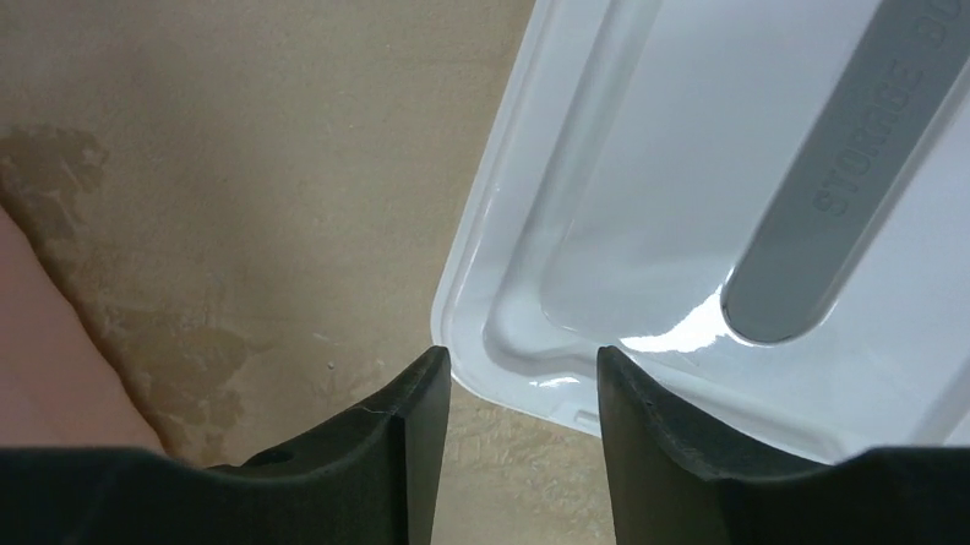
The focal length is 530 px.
Q: how far is the lid at 751,211 away from the gripper tips
I need it in centimetres. Round it. Number only.
A: 9
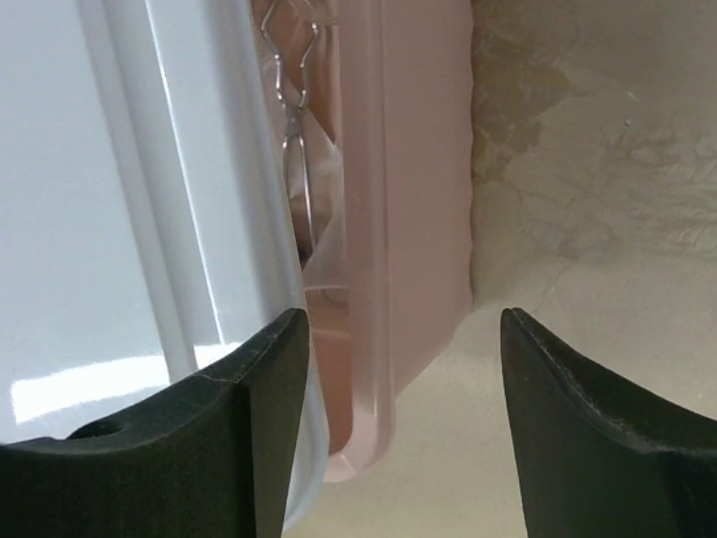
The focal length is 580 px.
Q: how far is the lid at 52,110 away from the gripper tips
I need it in centimetres. Round it. Number only.
A: 11
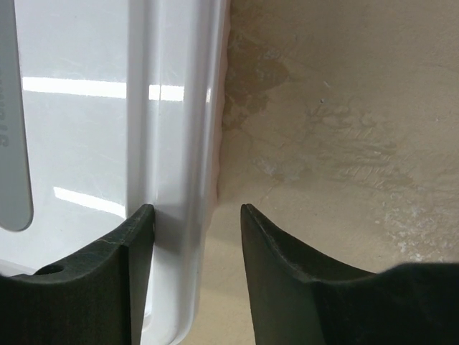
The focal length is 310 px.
Q: how far is the lid at 54,93 away from the gripper tips
I need it in centimetres. Round it. Number only.
A: 9
